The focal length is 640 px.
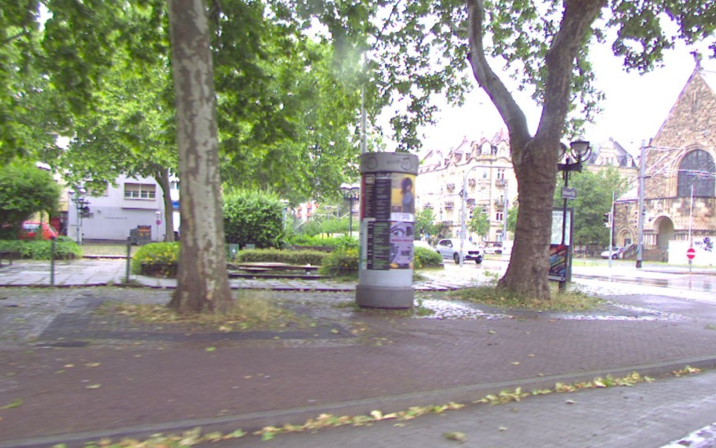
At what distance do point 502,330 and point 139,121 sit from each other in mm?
9509

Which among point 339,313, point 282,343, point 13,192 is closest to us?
point 282,343

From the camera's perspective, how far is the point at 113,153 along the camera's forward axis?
4823 cm

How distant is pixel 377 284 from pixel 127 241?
5776 millimetres

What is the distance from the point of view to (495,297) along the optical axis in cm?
1396

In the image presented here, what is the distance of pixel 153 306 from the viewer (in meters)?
9.60

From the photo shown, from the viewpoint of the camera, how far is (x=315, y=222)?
4564 cm

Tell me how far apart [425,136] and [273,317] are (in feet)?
43.4

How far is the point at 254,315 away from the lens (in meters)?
9.30

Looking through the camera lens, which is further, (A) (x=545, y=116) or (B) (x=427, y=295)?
(B) (x=427, y=295)

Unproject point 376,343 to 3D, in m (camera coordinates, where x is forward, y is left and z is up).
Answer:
(7.99, -0.23, -1.44)

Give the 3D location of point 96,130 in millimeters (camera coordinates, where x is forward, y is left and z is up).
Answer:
(48012, 20012, 6845)

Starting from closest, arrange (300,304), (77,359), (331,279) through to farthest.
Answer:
(77,359) → (300,304) → (331,279)

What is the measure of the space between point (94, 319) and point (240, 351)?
2858mm

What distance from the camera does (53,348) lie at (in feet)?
22.5

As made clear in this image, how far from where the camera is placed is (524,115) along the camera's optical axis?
14.5 metres

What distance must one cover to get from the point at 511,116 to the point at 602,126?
10.4 m

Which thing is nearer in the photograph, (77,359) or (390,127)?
(77,359)

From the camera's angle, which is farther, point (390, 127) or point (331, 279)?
point (390, 127)

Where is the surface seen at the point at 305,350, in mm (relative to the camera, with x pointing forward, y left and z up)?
(7434, 617, -1430)

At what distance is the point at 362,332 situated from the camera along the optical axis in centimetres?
879

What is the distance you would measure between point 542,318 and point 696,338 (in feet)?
8.53

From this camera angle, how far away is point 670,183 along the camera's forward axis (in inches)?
2990
